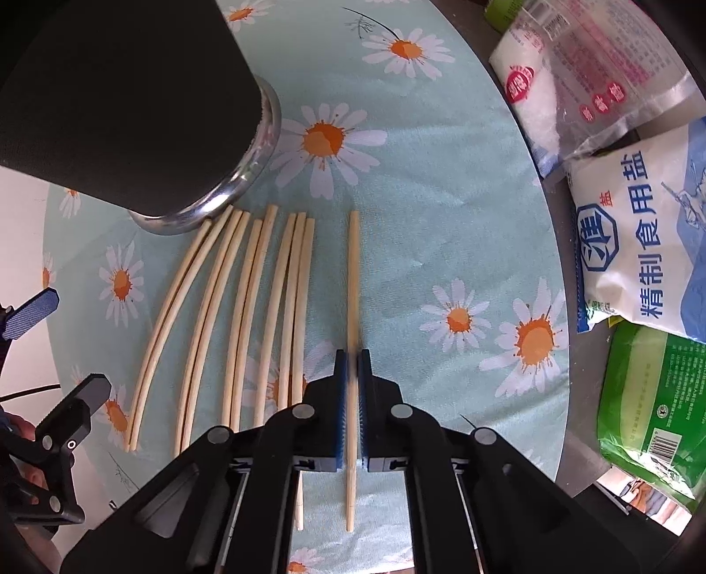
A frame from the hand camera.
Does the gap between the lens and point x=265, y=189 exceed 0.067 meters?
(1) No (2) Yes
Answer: (2) Yes
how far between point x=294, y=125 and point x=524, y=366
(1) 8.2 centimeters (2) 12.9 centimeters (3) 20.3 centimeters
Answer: (3) 20.3 centimeters
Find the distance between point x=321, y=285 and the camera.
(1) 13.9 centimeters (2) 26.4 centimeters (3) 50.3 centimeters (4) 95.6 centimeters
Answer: (1) 13.9 centimeters
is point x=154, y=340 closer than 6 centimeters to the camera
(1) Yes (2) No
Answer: (2) No
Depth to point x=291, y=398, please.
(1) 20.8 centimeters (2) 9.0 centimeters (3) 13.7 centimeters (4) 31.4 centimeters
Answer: (3) 13.7 centimeters
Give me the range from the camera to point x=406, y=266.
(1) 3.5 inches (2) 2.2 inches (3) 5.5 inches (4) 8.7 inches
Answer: (3) 5.5 inches
